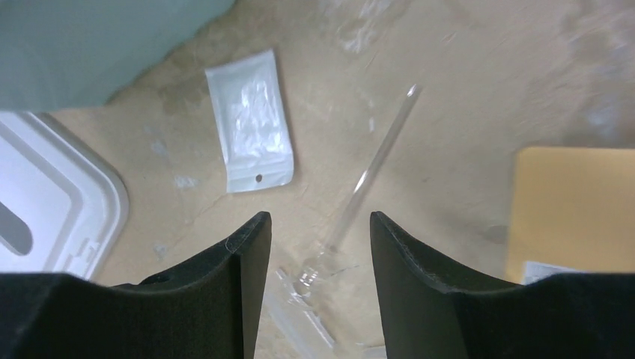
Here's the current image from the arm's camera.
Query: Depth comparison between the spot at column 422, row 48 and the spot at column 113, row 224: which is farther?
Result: The spot at column 113, row 224.
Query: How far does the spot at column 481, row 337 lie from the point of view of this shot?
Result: About 52 millimeters.
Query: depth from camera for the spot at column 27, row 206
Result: About 296 millimeters.
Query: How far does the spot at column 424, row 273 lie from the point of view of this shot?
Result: About 78 millimeters.
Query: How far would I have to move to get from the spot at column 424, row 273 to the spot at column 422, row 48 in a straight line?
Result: About 180 millimeters.
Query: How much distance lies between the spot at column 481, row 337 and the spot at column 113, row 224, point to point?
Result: About 314 millimeters.
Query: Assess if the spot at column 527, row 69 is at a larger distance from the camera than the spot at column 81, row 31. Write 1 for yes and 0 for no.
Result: 1
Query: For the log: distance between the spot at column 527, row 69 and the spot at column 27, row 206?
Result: About 422 millimeters.
